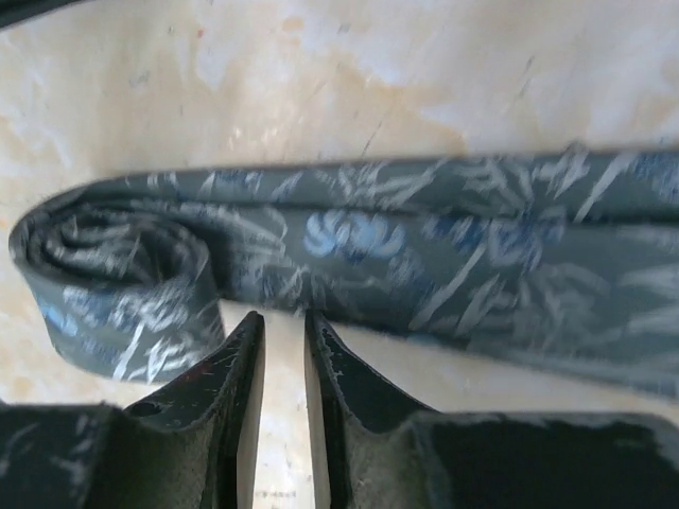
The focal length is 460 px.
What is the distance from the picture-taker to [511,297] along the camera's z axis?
0.115 m

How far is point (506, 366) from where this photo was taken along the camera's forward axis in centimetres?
13.3

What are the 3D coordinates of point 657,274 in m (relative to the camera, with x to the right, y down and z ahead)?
(0.067, 0.004, 0.103)

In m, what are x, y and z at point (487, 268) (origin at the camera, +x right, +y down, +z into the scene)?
(0.036, 0.004, 0.115)

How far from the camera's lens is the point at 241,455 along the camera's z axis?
0.070 m

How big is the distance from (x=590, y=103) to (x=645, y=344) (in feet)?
0.183

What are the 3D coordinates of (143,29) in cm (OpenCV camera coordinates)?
(-6.7, -7.8, 15.1)

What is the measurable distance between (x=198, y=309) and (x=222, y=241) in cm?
2.5

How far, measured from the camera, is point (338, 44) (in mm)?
128

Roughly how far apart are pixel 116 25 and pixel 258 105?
2.57 inches

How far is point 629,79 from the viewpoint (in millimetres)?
106

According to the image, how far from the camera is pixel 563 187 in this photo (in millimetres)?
111

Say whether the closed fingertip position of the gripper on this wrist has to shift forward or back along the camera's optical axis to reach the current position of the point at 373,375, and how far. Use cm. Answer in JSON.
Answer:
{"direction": "back", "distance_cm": 5.4}

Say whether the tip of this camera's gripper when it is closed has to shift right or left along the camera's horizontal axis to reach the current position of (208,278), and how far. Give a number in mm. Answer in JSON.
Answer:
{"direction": "left", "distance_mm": 22}

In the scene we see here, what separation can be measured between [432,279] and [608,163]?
0.153 feet

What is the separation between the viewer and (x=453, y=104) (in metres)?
0.121

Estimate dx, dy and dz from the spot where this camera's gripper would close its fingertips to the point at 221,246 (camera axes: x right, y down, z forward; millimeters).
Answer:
(-21, -24, 2)

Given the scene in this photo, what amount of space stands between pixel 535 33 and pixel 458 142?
0.095ft

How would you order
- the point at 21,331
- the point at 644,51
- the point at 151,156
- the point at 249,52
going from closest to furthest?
the point at 644,51, the point at 249,52, the point at 151,156, the point at 21,331

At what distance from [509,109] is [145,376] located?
0.420 ft

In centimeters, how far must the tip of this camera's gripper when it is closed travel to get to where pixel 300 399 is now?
3.8

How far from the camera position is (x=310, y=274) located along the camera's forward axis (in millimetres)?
138

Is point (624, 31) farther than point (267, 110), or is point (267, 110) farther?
point (267, 110)

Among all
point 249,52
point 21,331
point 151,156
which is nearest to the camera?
point 249,52

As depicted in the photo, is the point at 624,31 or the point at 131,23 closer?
the point at 624,31

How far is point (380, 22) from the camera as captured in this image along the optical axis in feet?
0.400

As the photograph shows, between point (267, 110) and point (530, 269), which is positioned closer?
point (530, 269)
